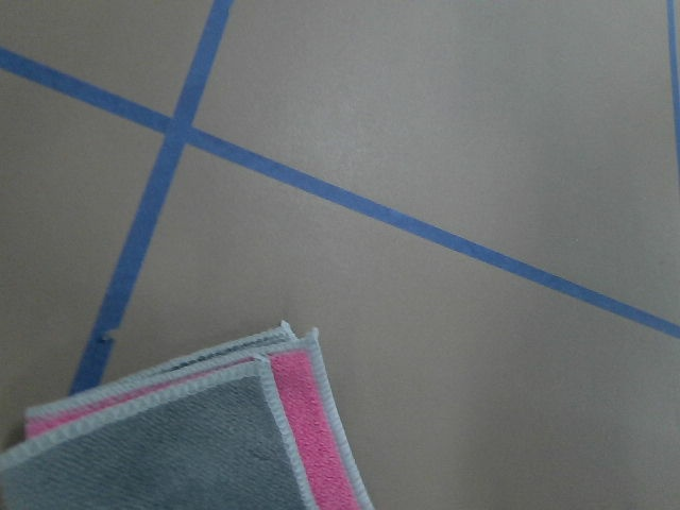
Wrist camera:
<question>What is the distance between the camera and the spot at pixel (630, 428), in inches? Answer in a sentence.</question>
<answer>The distance from the camera to the spot at pixel (630, 428) is 12.7 inches.</answer>
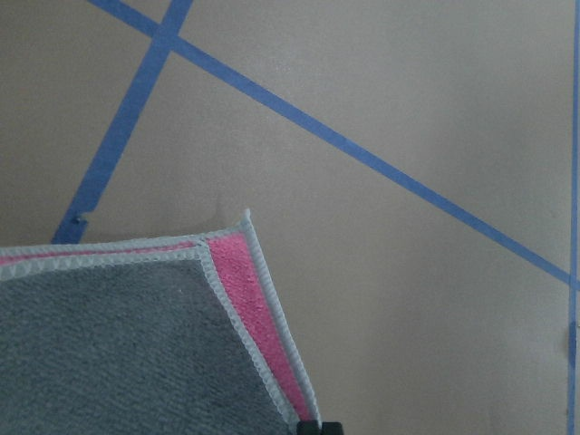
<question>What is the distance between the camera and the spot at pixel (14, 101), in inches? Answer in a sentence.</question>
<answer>The distance from the camera to the spot at pixel (14, 101) is 7.1 inches.</answer>
